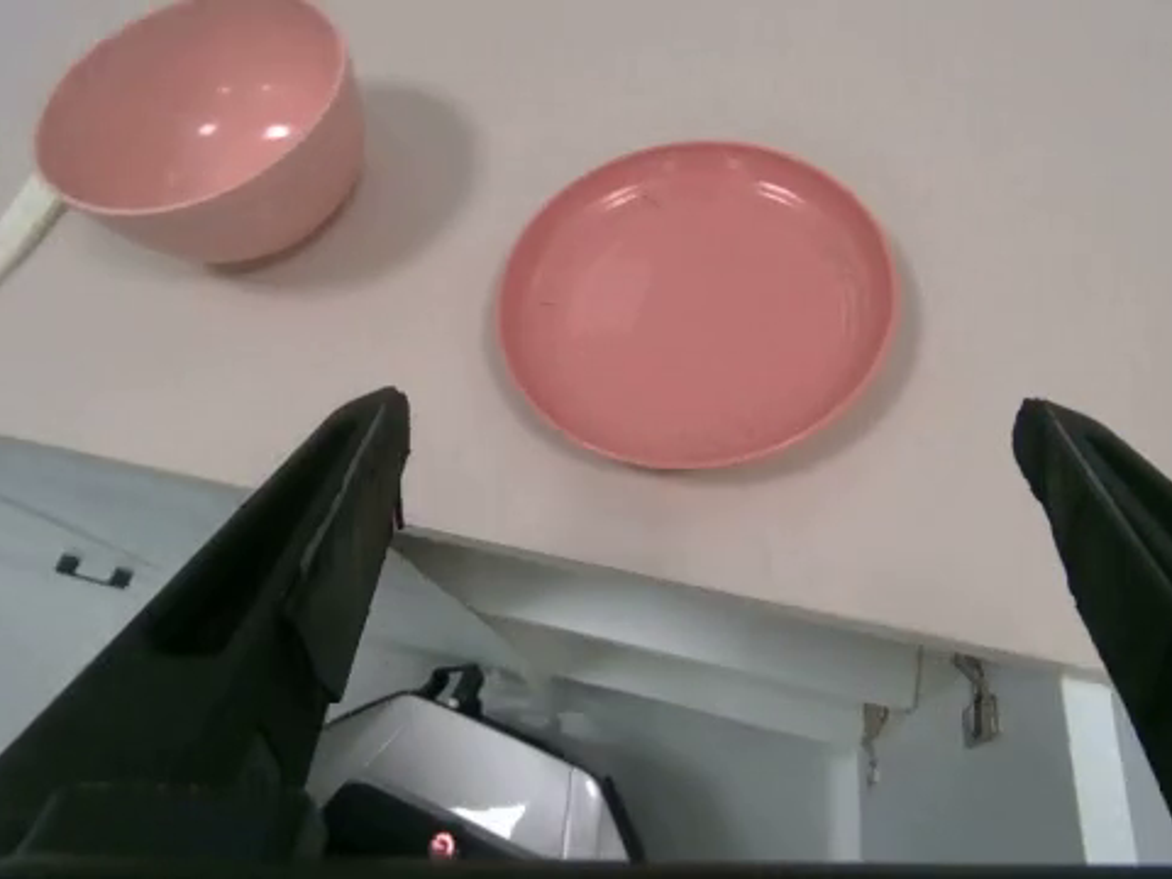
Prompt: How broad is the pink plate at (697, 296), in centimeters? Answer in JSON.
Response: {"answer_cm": 17.0}

